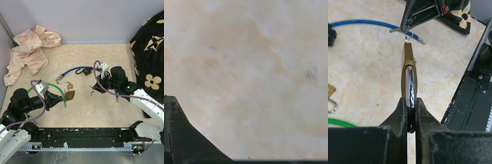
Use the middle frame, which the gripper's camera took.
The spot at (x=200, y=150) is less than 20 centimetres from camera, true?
yes
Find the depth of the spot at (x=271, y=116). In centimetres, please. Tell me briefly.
From where the picture was taken, the spot at (x=271, y=116) is about 30.2 centimetres away.
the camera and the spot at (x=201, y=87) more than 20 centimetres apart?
yes
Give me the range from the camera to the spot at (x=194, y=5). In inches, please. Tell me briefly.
In this image, the depth of the spot at (x=194, y=5) is roughly 12.4 inches.
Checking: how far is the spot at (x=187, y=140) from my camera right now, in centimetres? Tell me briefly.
In this image, the depth of the spot at (x=187, y=140) is roughly 9.2 centimetres.
